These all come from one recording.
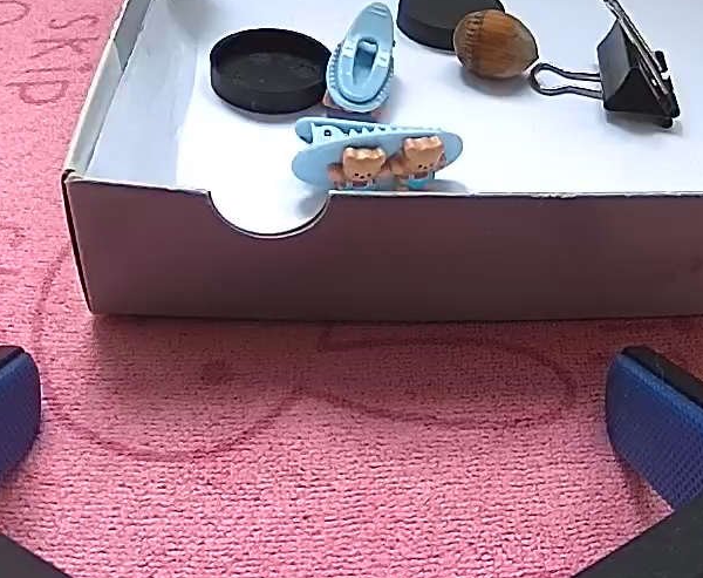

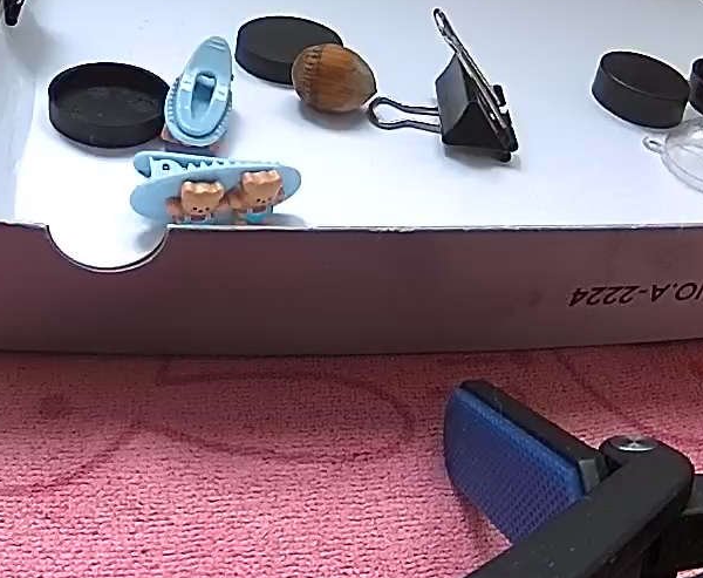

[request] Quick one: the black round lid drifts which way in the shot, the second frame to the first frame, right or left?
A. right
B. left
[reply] A. right
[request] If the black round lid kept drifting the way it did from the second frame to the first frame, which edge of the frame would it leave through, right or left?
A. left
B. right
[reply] B. right
